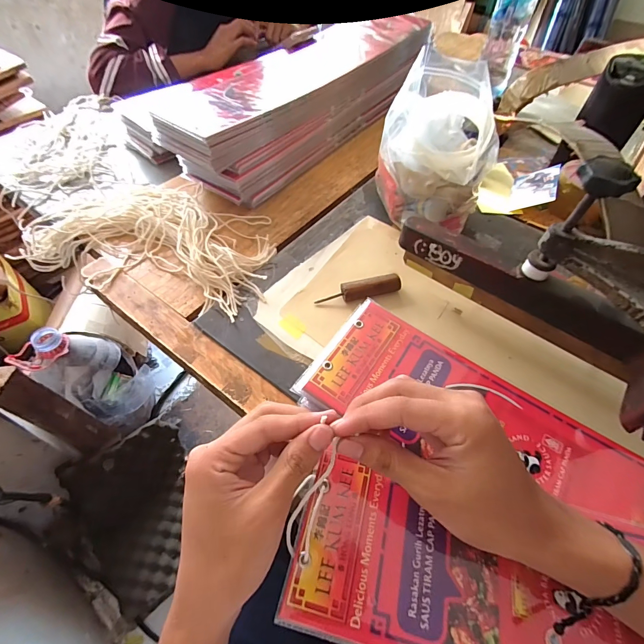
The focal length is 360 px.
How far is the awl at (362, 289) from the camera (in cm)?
39.4
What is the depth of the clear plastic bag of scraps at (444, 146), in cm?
43.9
